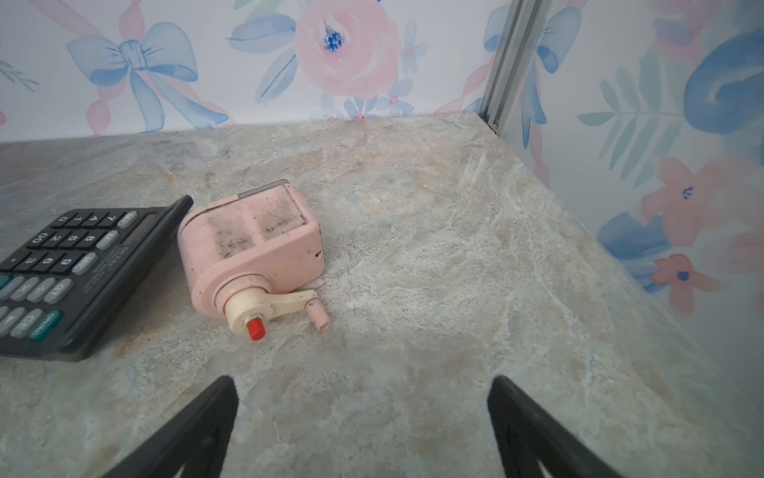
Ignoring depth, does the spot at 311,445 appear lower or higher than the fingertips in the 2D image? Lower
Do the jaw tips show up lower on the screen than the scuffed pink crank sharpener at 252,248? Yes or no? Yes
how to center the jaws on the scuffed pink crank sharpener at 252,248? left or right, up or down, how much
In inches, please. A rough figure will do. left 3; up 0
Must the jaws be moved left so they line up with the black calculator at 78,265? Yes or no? Yes
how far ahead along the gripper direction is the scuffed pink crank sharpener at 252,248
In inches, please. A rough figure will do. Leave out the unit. 3
